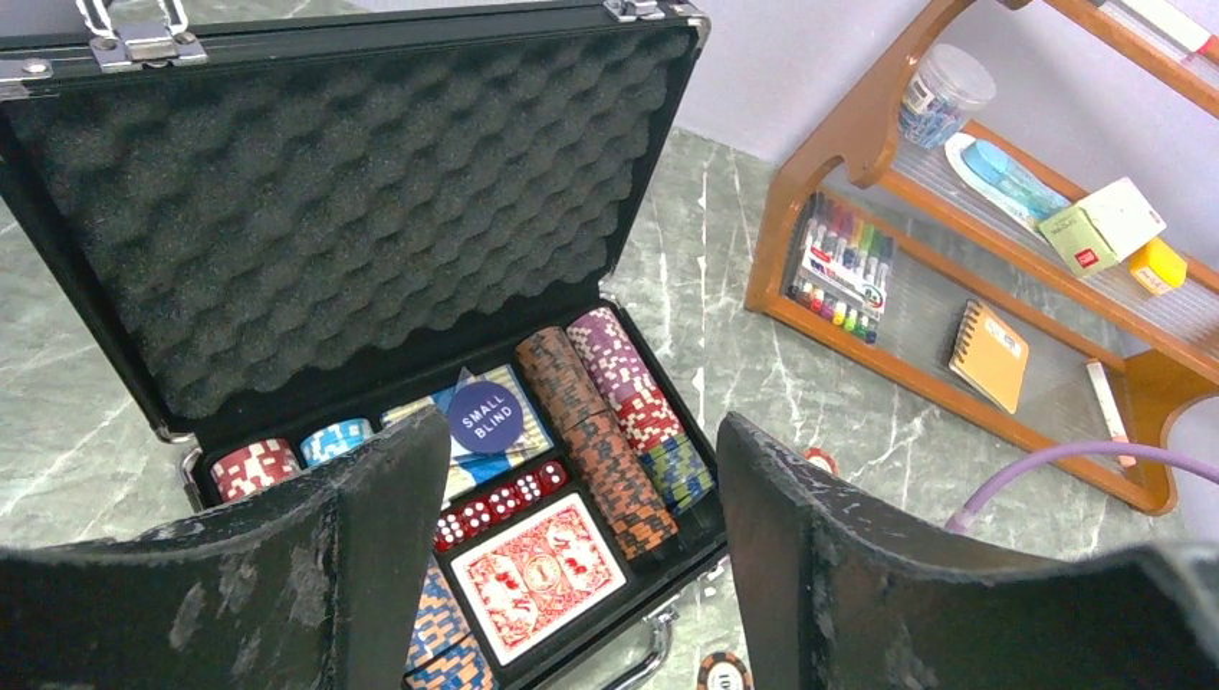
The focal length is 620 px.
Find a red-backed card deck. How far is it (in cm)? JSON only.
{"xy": [535, 575], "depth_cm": 37.3}
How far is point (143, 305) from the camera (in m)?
0.262
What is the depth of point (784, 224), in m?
0.572
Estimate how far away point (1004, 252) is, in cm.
47.6
